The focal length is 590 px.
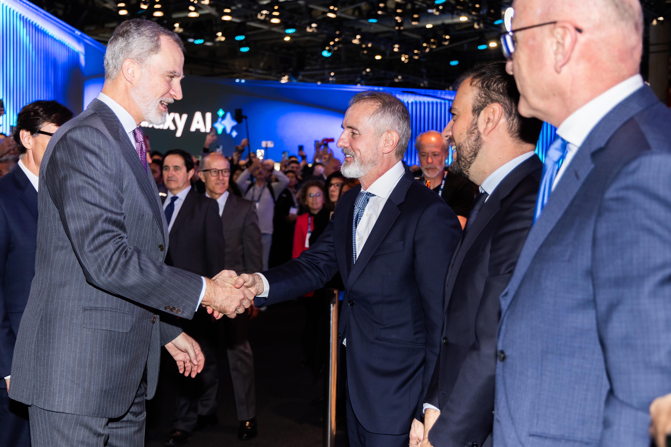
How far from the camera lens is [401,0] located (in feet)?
44.8

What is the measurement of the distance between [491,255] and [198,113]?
1477cm

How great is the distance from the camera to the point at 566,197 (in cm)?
113

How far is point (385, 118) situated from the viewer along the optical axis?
255cm

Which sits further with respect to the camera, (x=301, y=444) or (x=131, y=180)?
(x=301, y=444)

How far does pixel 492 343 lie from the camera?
151 cm

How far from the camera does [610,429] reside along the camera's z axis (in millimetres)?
977

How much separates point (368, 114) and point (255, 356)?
14.8 feet

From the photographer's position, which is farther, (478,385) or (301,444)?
(301,444)

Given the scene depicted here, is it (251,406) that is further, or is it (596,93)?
(251,406)

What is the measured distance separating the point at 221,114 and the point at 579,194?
1528 cm

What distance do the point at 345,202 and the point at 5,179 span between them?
63.5 inches

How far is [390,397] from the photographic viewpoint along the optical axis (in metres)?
2.27

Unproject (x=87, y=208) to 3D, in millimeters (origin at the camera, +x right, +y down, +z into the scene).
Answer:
(-806, -49, 1924)

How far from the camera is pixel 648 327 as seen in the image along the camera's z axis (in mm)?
924

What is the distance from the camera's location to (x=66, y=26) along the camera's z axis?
11.1 m

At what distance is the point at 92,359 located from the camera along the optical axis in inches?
76.6

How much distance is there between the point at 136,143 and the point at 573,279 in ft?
5.65

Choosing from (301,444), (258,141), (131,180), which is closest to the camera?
(131,180)

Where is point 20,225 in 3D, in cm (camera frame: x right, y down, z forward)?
(-145, 1, 272)

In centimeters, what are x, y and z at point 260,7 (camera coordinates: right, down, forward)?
(-175, -505, 1388)

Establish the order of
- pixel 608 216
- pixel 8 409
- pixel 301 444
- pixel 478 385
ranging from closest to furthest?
pixel 608 216 → pixel 478 385 → pixel 8 409 → pixel 301 444

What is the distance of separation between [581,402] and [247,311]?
3550 mm
